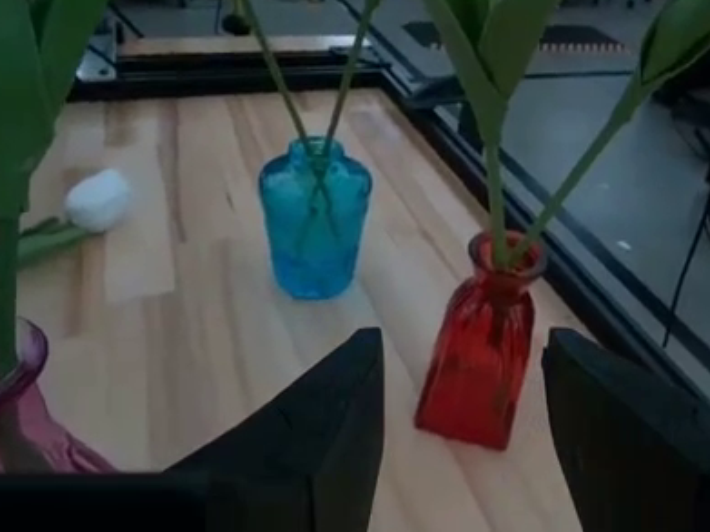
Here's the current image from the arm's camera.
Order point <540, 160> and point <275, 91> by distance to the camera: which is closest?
It looks like point <275, 91> is nearer.
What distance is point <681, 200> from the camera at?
Depth: 213 cm.
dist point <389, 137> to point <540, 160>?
Just about 187 cm.
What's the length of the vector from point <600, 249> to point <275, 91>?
151 cm
